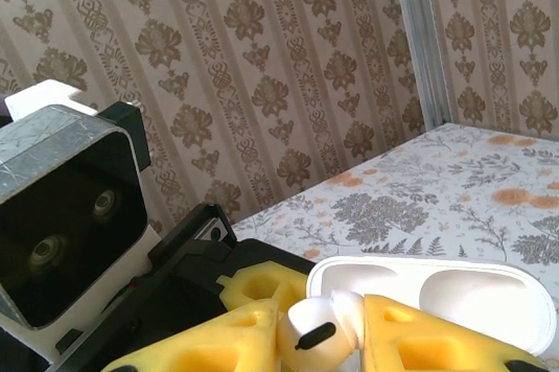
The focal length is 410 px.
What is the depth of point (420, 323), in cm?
7.6
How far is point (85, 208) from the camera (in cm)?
10.0
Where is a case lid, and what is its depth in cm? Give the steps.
Location: (493, 299)
Opposite edges: (325, 259), (555, 318)
Size in the image = √((555 - 325)² + (318 - 259)²) = 237 px
Actual size ≈ 5.4 cm
Depth = focal length · actual size / size in the image = 410 · 5.4 / 237 = 9.3 cm
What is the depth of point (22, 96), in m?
0.126
